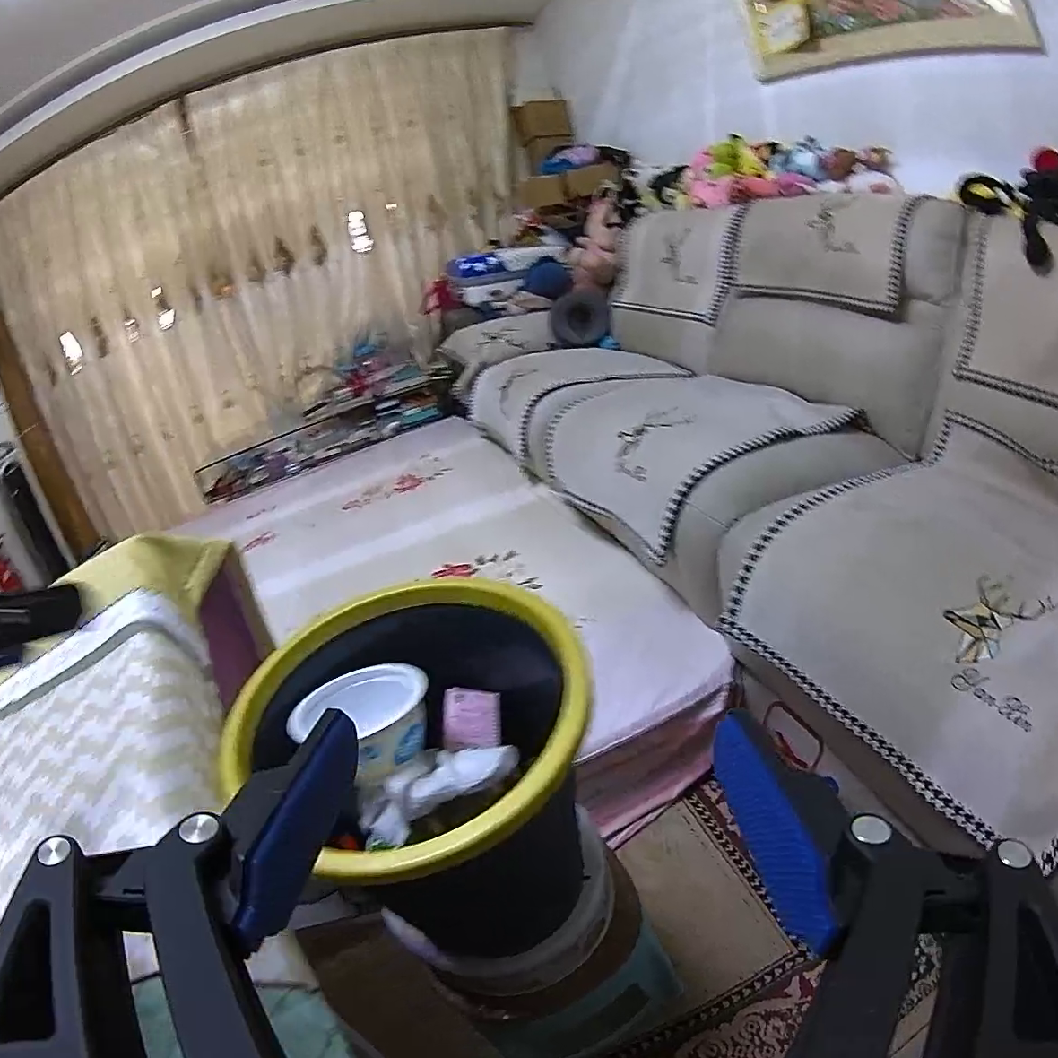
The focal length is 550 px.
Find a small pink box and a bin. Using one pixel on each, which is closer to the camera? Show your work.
Small pink box: at (470, 716), depth: about 41.6 cm
Bin: at (540, 878), depth: about 34.7 cm
Comparison: 34.7 < 41.6
Closer to the camera: bin
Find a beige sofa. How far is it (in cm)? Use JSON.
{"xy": [943, 492], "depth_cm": 72.5}
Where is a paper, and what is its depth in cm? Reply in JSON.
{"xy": [450, 779], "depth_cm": 31.5}
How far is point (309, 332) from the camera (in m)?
2.544
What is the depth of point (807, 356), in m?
1.184
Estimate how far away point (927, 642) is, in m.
0.524
